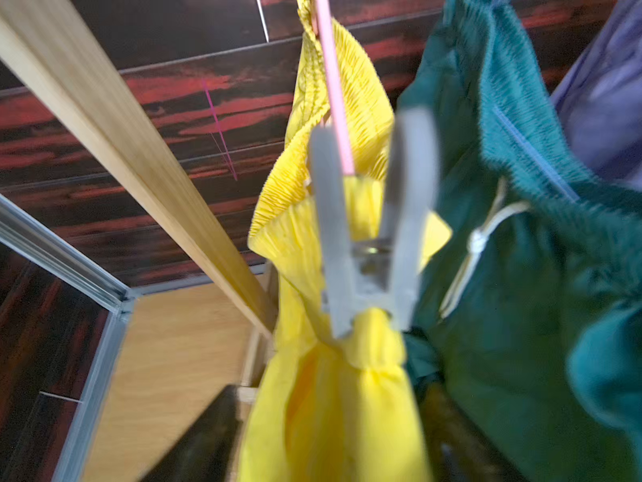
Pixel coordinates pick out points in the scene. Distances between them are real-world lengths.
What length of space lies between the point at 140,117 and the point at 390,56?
0.264 m

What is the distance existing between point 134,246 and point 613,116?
678 millimetres

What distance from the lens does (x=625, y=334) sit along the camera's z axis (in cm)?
10.7

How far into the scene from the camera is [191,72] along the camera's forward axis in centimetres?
30.1

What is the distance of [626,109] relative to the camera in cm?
22.0

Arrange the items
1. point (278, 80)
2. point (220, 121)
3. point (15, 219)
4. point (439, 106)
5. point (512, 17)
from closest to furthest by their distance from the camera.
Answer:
point (512, 17), point (439, 106), point (278, 80), point (220, 121), point (15, 219)

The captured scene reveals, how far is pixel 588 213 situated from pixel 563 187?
0.225ft

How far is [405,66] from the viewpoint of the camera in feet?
1.046

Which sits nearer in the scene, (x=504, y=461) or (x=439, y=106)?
(x=504, y=461)

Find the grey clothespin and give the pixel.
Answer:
(409,217)

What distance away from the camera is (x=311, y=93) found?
0.211 m

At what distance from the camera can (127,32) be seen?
267mm

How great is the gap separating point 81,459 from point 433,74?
28.93 inches

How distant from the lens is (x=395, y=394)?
77mm

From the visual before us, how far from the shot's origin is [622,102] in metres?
0.221

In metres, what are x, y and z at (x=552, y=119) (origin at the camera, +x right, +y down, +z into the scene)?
(0.149, -0.073, 0.172)

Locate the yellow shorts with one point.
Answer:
(332,397)

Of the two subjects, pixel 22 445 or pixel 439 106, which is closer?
pixel 439 106

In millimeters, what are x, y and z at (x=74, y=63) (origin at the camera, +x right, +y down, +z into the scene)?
(-136, -92, 154)
